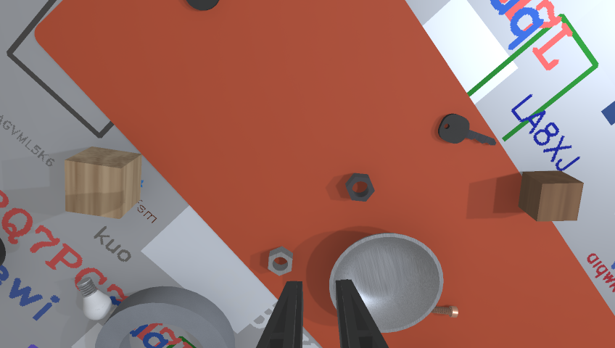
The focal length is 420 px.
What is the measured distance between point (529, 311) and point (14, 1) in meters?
0.47

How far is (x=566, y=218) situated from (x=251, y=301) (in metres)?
0.26

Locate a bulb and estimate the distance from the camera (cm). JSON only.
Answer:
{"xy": [93, 300], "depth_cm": 34.8}

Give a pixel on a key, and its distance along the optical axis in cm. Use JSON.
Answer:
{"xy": [460, 130], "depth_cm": 31.6}

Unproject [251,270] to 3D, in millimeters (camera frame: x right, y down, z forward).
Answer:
(-48, 82, 358)

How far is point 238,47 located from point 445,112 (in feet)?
0.52

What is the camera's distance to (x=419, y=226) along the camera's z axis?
345 millimetres

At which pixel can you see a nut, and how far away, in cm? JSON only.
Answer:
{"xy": [362, 194], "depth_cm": 33.0}

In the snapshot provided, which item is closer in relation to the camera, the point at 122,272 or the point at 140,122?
the point at 140,122

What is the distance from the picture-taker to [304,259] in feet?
1.16

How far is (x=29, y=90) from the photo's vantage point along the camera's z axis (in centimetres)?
31.4

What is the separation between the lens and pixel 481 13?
0.30m

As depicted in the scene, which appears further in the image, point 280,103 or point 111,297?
point 111,297

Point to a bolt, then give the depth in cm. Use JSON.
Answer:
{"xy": [447, 311], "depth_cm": 36.1}

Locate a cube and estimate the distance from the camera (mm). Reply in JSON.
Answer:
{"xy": [102, 182], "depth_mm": 295}

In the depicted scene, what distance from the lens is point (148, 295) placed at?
353 mm

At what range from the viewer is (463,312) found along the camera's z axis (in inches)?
14.54

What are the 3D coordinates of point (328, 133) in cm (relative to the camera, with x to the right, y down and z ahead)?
(1.6, -3.1, 32.1)

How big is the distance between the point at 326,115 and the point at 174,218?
0.490 feet

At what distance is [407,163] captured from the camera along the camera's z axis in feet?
1.08

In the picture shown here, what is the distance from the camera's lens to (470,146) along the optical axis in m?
0.32

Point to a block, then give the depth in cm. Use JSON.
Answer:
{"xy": [550, 196], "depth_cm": 30.5}
